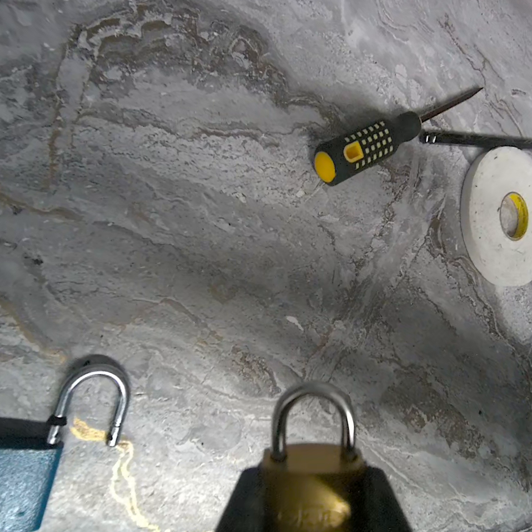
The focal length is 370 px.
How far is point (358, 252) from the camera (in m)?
0.27
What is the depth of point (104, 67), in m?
0.19
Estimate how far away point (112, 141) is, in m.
0.19
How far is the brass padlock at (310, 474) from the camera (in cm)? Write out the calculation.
True size ≈ 2.3 cm
Opposite edges: (261, 474), (363, 474)
Size in pixels = 363 - 261 = 102 px
Distance = focal length · true size / size in pixels = 370 · 2.3 / 102 = 8.3 cm
